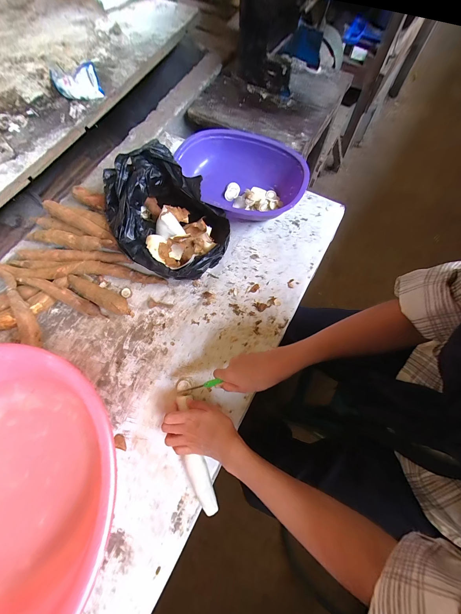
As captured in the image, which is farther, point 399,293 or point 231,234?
point 231,234

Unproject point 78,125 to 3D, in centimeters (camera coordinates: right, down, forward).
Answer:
(-41.6, -49.9, 64.8)

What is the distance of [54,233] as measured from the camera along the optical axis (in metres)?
0.523

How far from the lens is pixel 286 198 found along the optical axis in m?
0.581

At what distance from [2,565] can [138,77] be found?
1177 mm

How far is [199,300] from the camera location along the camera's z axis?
1.650ft

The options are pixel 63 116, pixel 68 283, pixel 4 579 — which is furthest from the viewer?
pixel 63 116

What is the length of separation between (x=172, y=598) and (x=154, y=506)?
88.5 centimetres

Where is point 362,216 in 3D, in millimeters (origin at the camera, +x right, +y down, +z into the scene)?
(770, -531, 1380)

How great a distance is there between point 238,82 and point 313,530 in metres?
0.986

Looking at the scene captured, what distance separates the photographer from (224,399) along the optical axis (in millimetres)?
439

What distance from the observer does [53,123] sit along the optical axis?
642mm

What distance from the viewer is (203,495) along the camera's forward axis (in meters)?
0.376

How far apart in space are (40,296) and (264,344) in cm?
47.2

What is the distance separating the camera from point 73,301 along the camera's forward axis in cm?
48.5

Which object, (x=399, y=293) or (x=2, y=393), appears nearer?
(x=399, y=293)

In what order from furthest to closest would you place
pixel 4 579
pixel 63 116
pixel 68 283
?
pixel 63 116 → pixel 68 283 → pixel 4 579

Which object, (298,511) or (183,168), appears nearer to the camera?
(298,511)

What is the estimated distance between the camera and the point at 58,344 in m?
0.488

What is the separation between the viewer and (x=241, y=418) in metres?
0.436

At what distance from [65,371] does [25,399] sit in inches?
6.49

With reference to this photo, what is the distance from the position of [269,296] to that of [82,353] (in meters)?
0.401

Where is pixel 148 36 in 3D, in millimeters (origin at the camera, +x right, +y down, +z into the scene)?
(-261, -863, 752)
